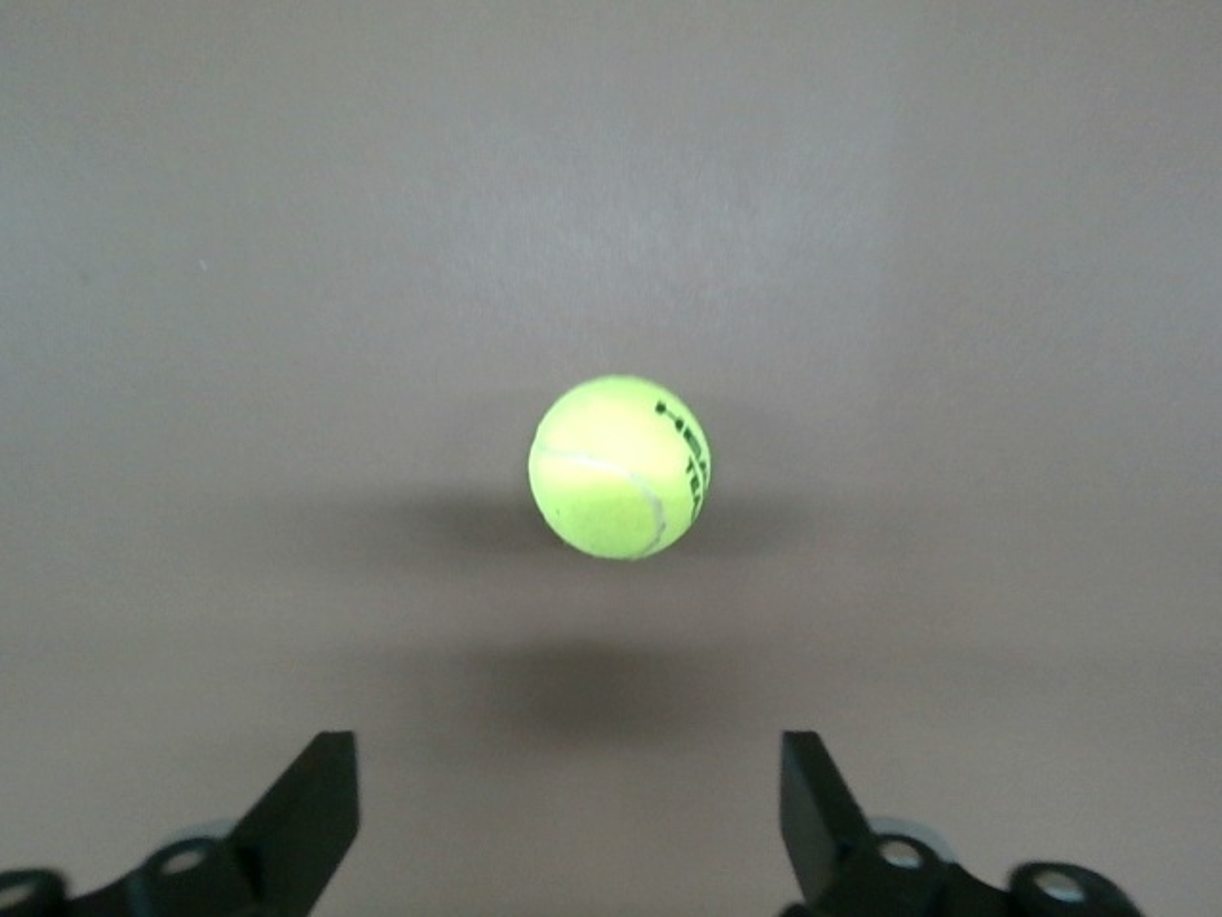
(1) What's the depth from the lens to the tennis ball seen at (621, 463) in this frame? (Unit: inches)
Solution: About 9.7 in
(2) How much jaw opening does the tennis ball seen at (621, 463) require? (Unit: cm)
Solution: About 6.4 cm
